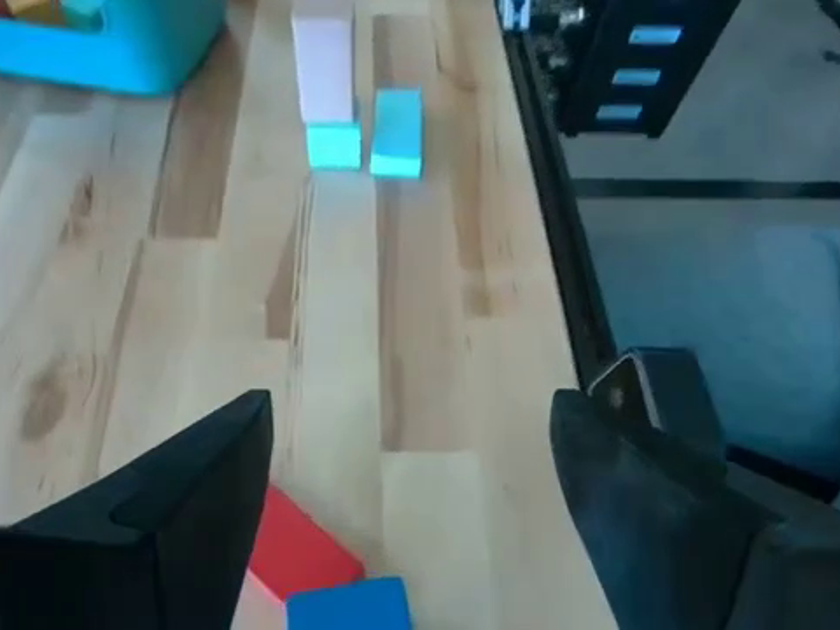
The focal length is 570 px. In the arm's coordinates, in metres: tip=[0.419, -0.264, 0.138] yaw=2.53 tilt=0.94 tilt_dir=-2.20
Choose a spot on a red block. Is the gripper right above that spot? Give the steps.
Red block: pixel (301, 562)
Going straight down, the gripper lands at: (385, 565)
Offset right in the image ≈ -0.032 m
Offset up in the image ≈ -0.001 m
Image right, in the arm's axes = (cos(yaw), sin(yaw)) = (cos(2.53), sin(2.53)) = (-0.819, 0.574)
Image up, in the arm's axes = (-sin(yaw), cos(yaw)) = (-0.574, -0.819)
Move = offset right · image right + offset up · image up = -0.032 · (-0.819, 0.574) + (-0.001) · (-0.574, -0.819) = (0.027, -0.018) m
New position = tip + move = (0.419, -0.264) + (0.027, -0.018) = (0.446, -0.282) m
Distance to move = √(0.027² + (-0.018)²) = 0.032 m
Lined up (within 0.02 m)? 0.032 ≥ 0.02, so no
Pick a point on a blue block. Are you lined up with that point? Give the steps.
Blue block: pixel (364, 604)
Going straight down, the gripper lands at: (385, 565)
Offset right in the image ≈ -0.009 m
Offset up in the image ≈ -0.025 m
Image right, in the arm's axes = (cos(yaw), sin(yaw)) = (cos(2.53), sin(2.53)) = (-0.819, 0.574)
Image up, in the arm's axes = (-sin(yaw), cos(yaw)) = (-0.574, -0.819)
Move = offset right · image right + offset up · image up = -0.009 · (-0.819, 0.574) + (-0.025) · (-0.574, -0.819) = (0.022, 0.015) m
New position = tip + move = (0.419, -0.264) + (0.022, 0.015) = (0.441, -0.249) m
Distance to move = √(0.022² + 0.015²) = 0.027 m
Lined up (within 0.02 m)? 0.027 ≥ 0.02, so no
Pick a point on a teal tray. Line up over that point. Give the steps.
Teal tray: pixel (135, 58)
Going straight down, the gripper lands at: (385, 565)
Offset right in the image ≈ -0.146 m
Offset up in the image ≈ 0.274 m
Image right, in the arm's axes = (cos(yaw), sin(yaw)) = (cos(2.53), sin(2.53)) = (-0.819, 0.574)
Image up, in the arm's axes = (-sin(yaw), cos(yaw)) = (-0.574, -0.819)
Move = offset right · image right + offset up · image up = -0.146 · (-0.819, 0.574) + 0.274 · (-0.574, -0.819) = (-0.038, -0.308) m
New position = tip + move = (0.419, -0.264) + (-0.038, -0.308) = (0.381, -0.572) m
Distance to move = √((-0.038)² + (-0.308)²) = 0.310 m
Lined up to begin with (within 0.02 m)? 0.310 ≥ 0.02, so no
